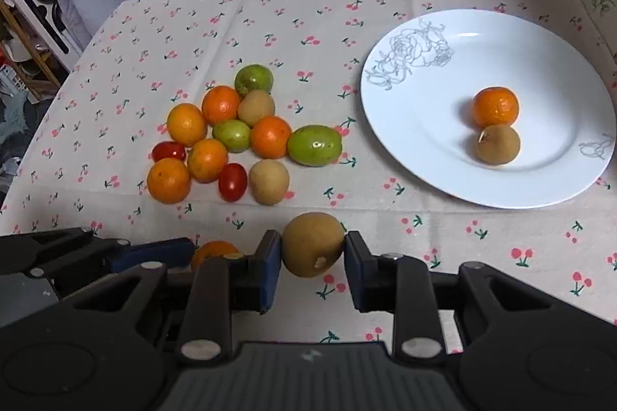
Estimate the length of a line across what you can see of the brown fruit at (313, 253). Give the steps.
Real span ≈ 2.6 cm
Endpoints: (313, 212), (313, 277)
Span in pixels = 277 − 212 = 65 px
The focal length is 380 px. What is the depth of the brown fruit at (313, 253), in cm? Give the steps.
Distance = focal length × real span / span in pixels = 380 × 2.6 / 65 = 15.2 cm
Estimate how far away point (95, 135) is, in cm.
32.7
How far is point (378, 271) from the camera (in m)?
0.102
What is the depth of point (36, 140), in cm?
34.4
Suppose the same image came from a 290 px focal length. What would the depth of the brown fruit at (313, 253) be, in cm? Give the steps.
Distance = focal length × real span / span in pixels = 290 × 2.6 / 65 = 11.6 cm
